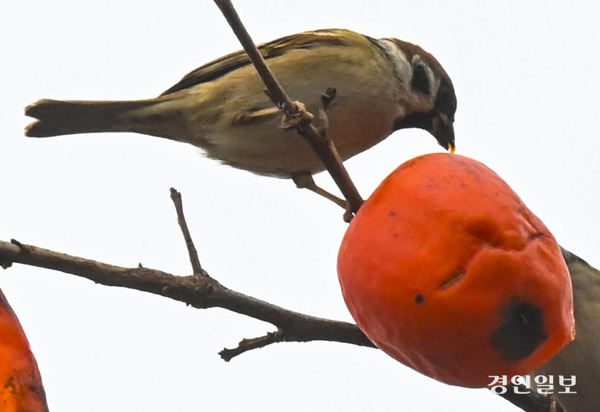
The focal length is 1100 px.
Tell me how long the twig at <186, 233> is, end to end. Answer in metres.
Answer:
0.026 m
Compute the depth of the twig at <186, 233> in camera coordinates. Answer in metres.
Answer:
0.316 m
